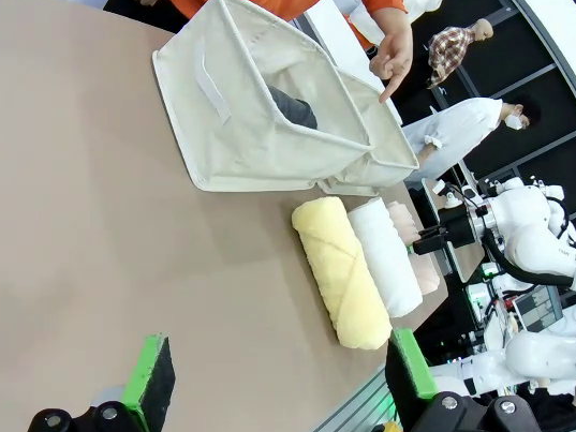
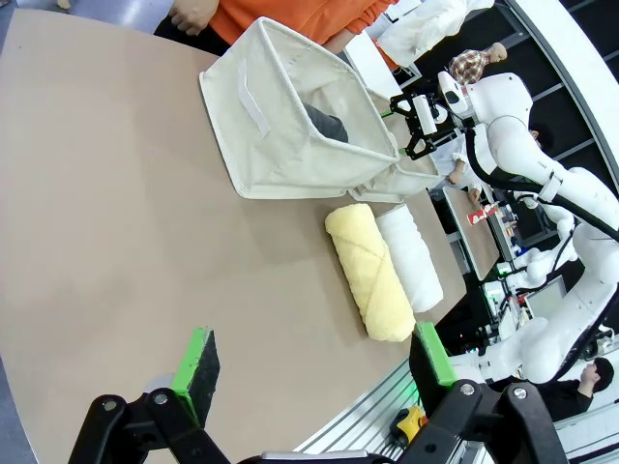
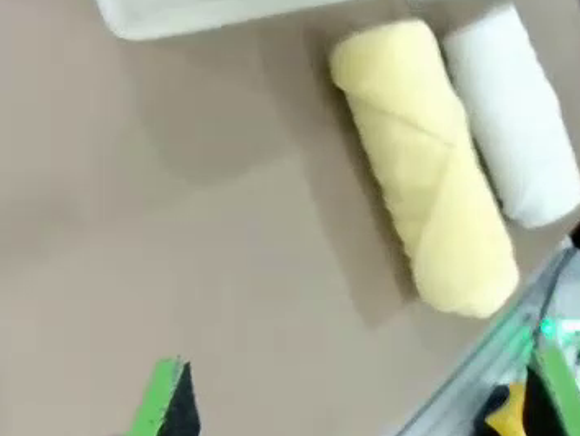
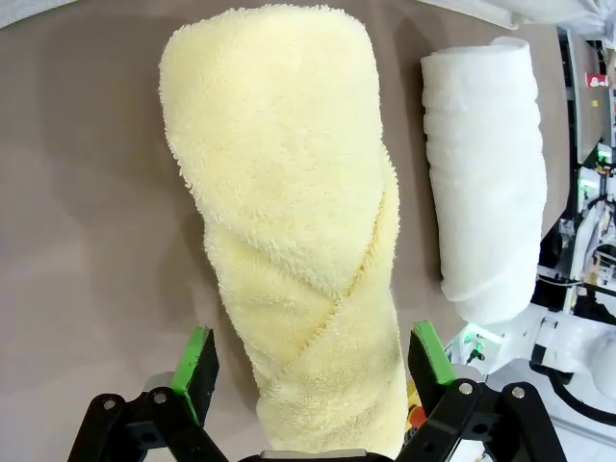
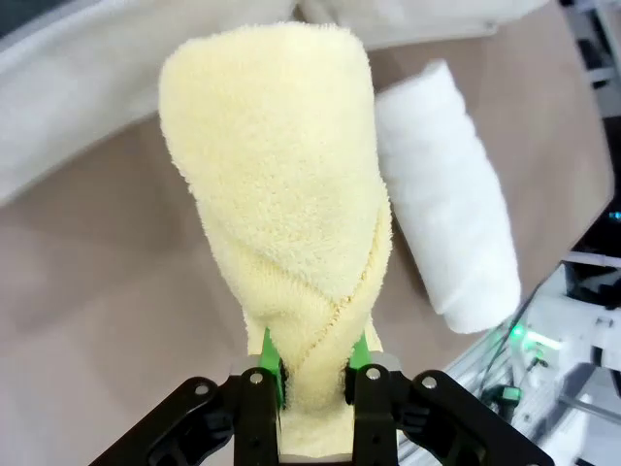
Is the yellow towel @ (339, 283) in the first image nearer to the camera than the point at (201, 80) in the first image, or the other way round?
The point at (201, 80) in the first image
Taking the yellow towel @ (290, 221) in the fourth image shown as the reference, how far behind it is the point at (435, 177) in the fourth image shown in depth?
12.9 cm
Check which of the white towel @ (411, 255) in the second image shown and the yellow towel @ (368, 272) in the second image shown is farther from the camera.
The white towel
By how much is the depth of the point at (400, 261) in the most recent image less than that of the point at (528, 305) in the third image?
54.7 cm
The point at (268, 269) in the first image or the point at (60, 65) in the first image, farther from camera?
The point at (268, 269) in the first image
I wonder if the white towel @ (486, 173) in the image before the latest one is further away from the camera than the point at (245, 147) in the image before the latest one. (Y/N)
Y
